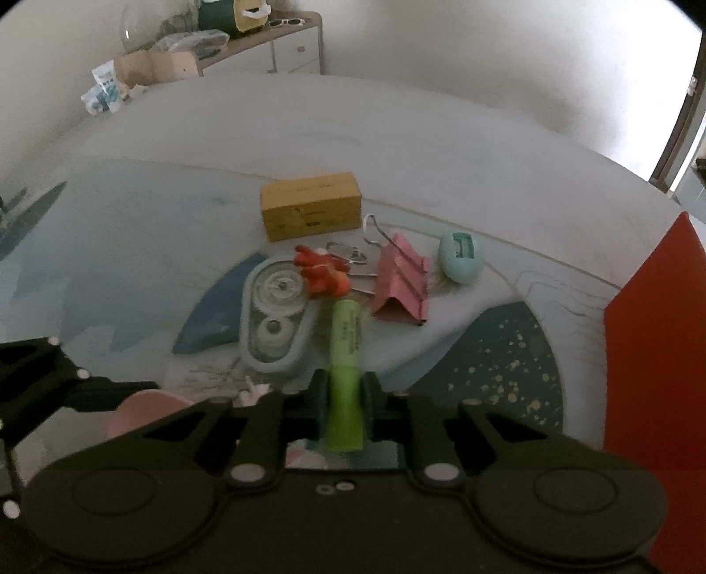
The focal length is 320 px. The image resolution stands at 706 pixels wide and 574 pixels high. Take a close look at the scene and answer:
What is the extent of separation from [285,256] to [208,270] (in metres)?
0.062

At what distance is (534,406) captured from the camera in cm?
15.8

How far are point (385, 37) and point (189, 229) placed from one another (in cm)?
99.9

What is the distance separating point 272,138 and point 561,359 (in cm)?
33.6

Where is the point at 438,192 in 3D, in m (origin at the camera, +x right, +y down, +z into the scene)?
(0.080, -0.093, 0.262)

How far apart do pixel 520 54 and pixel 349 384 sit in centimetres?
107.7

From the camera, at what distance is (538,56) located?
645 mm

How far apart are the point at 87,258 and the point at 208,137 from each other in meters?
0.203

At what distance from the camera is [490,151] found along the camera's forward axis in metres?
0.307

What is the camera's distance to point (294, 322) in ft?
0.582

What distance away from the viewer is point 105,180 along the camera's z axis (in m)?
0.305

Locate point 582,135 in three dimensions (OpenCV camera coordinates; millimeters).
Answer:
(779, -545, 768)

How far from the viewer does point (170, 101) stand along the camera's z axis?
0.438m

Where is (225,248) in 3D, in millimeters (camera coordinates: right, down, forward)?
(-88, -39, 228)

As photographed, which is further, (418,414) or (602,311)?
(602,311)

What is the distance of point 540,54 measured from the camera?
24.94 inches

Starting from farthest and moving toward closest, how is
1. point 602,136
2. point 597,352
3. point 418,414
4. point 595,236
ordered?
point 602,136, point 595,236, point 597,352, point 418,414

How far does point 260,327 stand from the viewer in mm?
174

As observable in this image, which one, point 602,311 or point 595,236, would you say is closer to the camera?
point 602,311

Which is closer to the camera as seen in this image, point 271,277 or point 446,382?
point 446,382

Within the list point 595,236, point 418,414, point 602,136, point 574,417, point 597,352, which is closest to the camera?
point 418,414

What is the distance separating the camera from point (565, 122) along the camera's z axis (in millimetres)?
769

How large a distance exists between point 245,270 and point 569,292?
0.234 m
